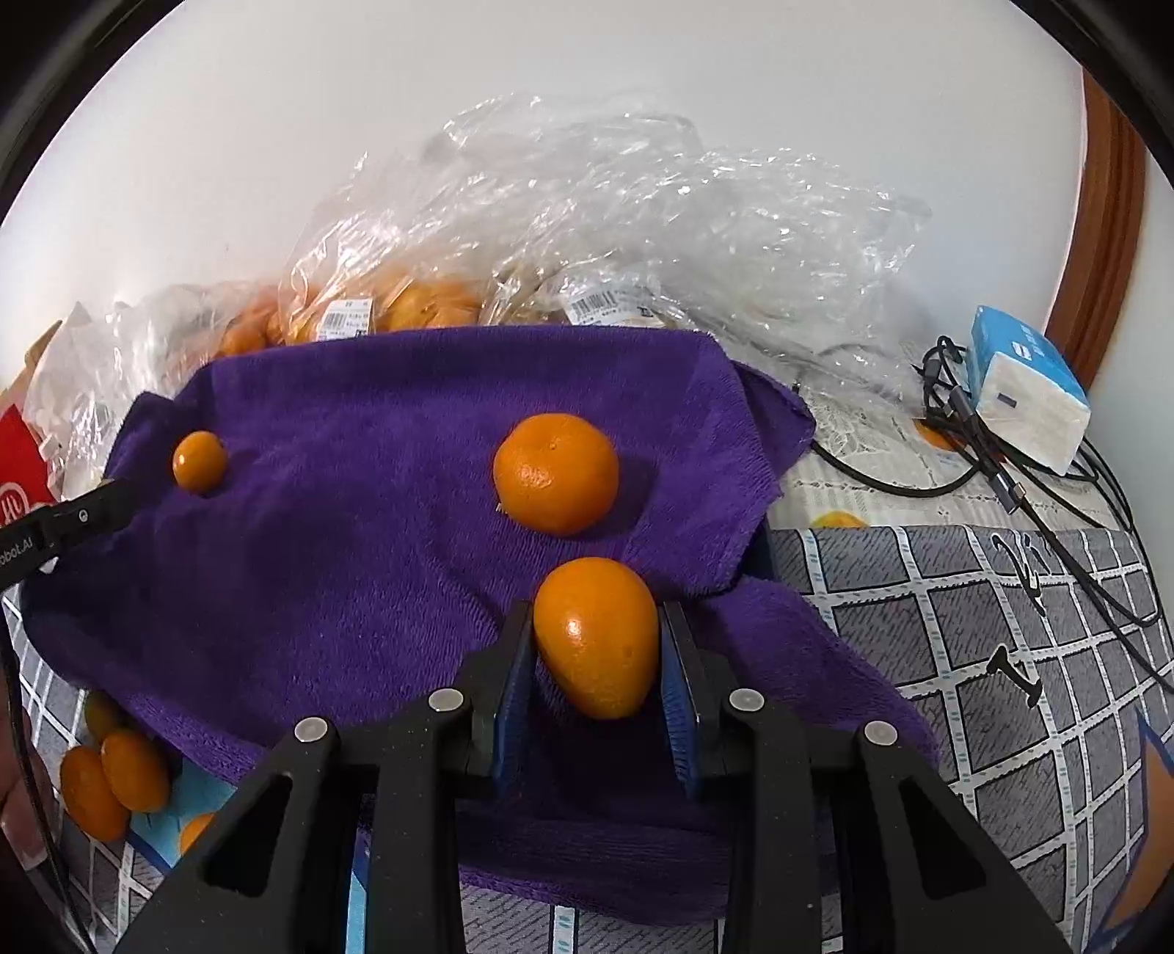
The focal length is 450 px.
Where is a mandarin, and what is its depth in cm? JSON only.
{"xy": [556, 472], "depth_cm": 13.8}
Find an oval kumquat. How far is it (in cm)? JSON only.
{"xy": [596, 637], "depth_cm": 9.8}
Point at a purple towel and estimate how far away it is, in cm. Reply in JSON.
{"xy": [353, 470], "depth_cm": 18.3}
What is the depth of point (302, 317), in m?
0.27
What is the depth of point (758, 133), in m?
0.23
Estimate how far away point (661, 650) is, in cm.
10.3
